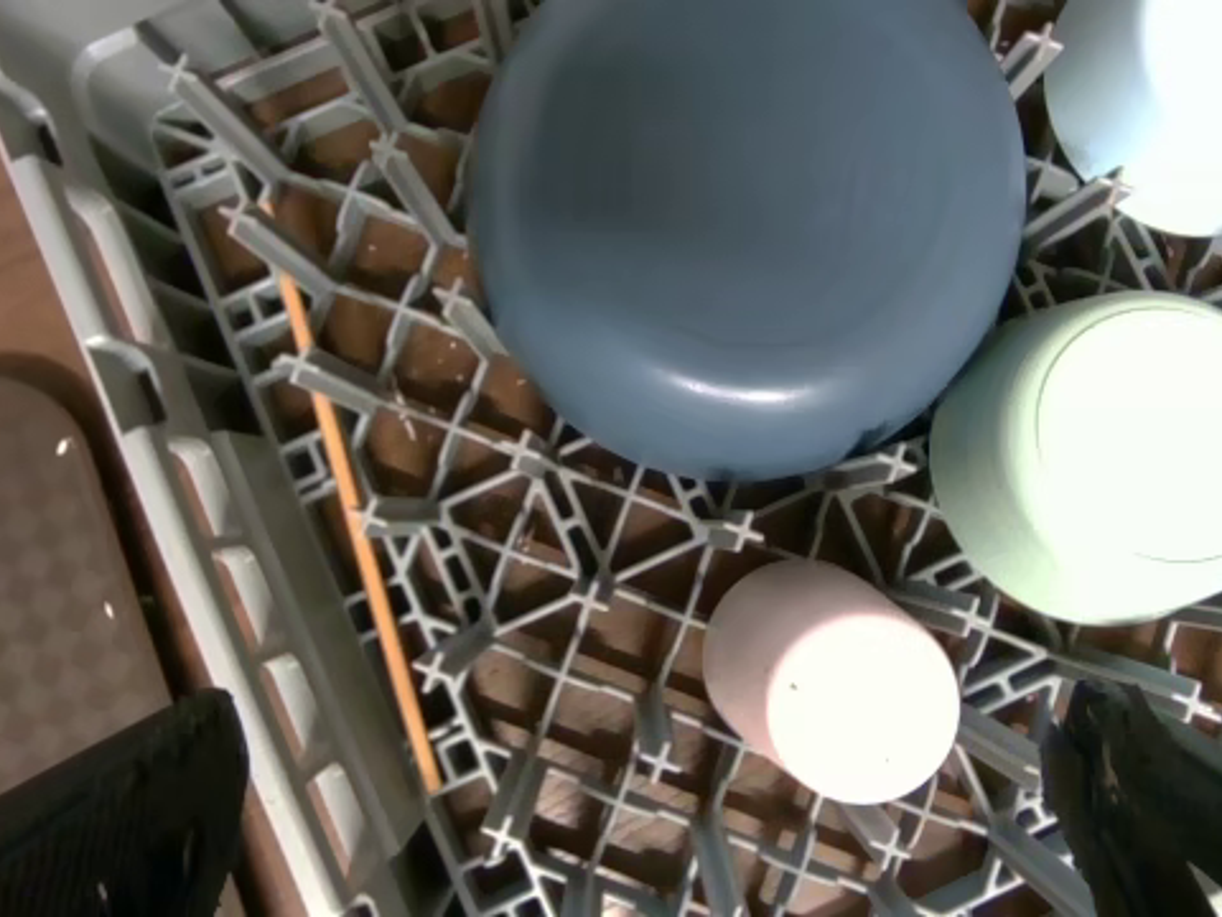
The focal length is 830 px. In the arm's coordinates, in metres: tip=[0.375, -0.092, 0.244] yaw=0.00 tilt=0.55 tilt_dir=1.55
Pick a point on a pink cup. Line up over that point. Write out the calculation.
Pink cup: at (831, 683)
Spot straight below the gripper: (630, 610)
Error right in the picture ≈ 0.058 m
Error up in the picture ≈ -0.014 m
Picture right, in the arm's axes = (cos(yaw), sin(yaw)) = (cos(0.00), sin(0.00)) = (1.000, 0.000)
Picture up, in the arm's axes = (-sin(yaw), cos(yaw)) = (0.000, 1.000)
Move = error right · picture right + error up · picture up = 0.058 · (1.000, 0.000) + (-0.014) · (0.000, 1.000) = (0.058, -0.014) m
New position = tip + move = (0.375, -0.092) + (0.058, -0.014) = (0.433, -0.106) m
Length of the move = √(0.058² + (-0.014)²) = 0.060 m
Already lined up (within 0.02 m)? 0.060 ≥ 0.02, so no
